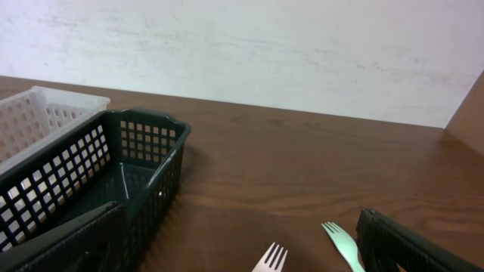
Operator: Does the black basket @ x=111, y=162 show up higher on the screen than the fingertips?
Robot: Yes.
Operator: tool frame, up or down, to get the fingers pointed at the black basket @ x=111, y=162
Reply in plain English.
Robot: In the gripper frame, the vertical direction toward the black basket @ x=111, y=162 is down.
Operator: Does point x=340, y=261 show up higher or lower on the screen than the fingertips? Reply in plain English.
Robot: Point x=340, y=261 is lower in the image.
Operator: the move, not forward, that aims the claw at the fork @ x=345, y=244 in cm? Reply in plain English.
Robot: 12.3cm right and 16.6cm down to line up with the fork @ x=345, y=244.
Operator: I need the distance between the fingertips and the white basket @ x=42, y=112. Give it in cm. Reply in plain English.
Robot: 39.3cm away.
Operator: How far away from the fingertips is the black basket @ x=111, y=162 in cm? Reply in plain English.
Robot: roughly 32.1cm
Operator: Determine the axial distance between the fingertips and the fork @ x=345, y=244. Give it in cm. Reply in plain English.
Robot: 13.7cm along the approach axis.
